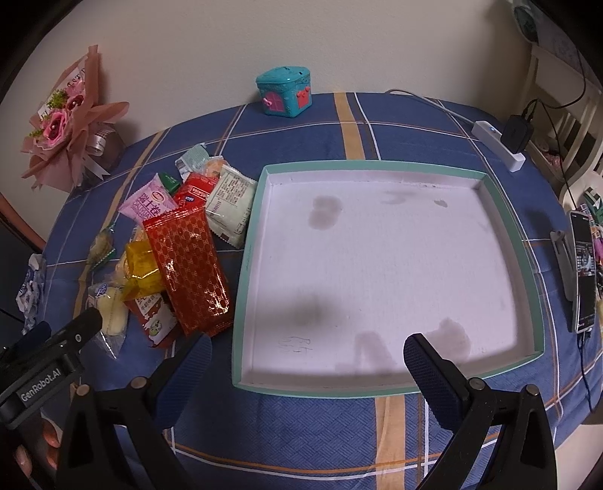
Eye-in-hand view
How far from the camera would you say the point at [328, 156] is? Roughly is fine. Reply in plain English.
29 cm.

If I'm looking through this camera, how far away is the point at [398, 185]? Roughly is fine. Reply in plain English.
Close to 25 cm.

In three-dimensional space, how far apart are the point at [372, 314] and the point at [334, 422]? Roughly is fine. Reply in plain English.
10 cm

Identify whichever of the point at [392, 285] and the point at [334, 422] lies farther from the camera. Reply in plain English.
Farther: the point at [392, 285]

I'd like the distance from the camera to the point at [400, 147]. Roughly is fine. Reply in plain English.
That's 28 cm.

What depth would a depth sensor at the camera report for the point at [179, 149]? Roughly is fine. Reply in plain English.
About 36 cm from the camera.

Is distance camera to the point at [372, 314] smaller than 8 cm?
no

